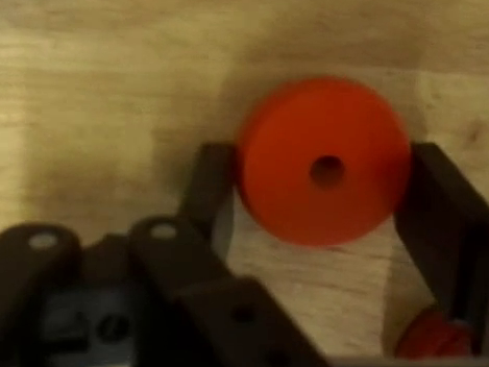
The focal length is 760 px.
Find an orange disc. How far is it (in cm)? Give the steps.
Pixel: (325, 147)
Endpoints: (240, 162), (409, 162)
Span in the image = 409 - 240 = 169 px
True span ~ 3.5 cm
Distance from the camera = focal length * true span / span in the image = 760 * 3.5 / 169 = 15.7 cm
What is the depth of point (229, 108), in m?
0.161
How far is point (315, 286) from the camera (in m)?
0.175
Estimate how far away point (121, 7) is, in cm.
15.2
